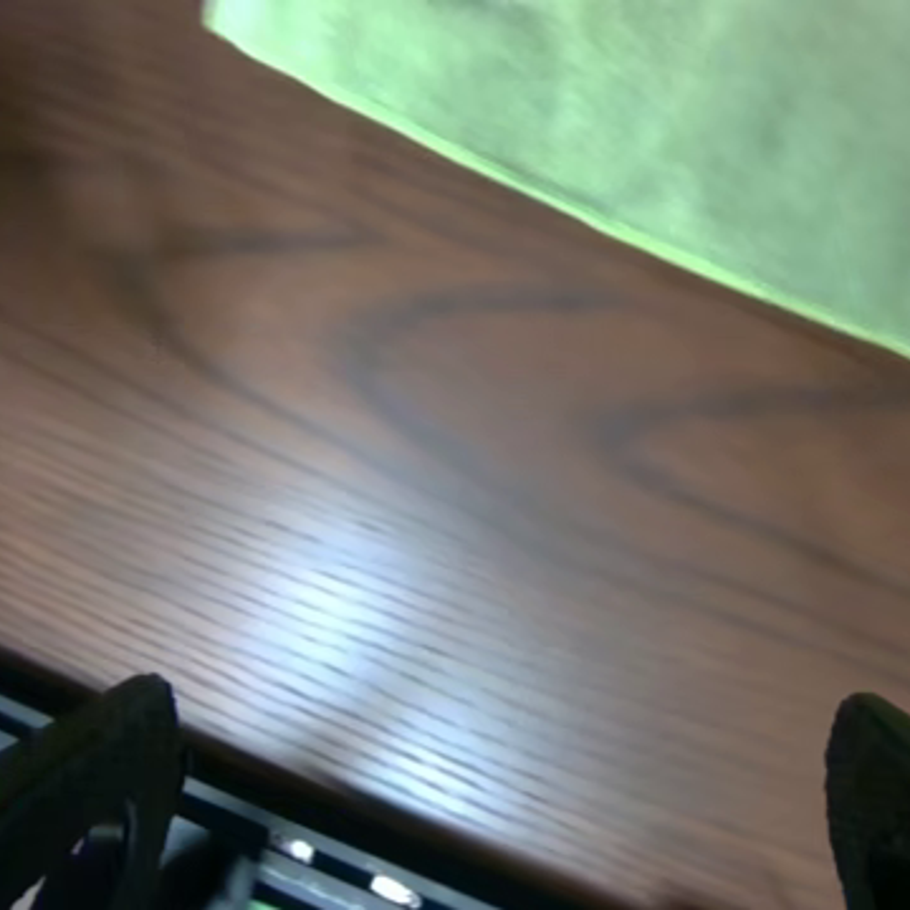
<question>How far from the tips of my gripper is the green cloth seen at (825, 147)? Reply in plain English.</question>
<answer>The fingertips are 23.7 centimeters from the green cloth seen at (825, 147).</answer>
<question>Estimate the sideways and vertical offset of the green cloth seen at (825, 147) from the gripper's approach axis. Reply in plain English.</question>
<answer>To center the green cloth seen at (825, 147) on the tool axis, the gripper moves 10.3 centimeters right and 5.1 centimeters up.</answer>
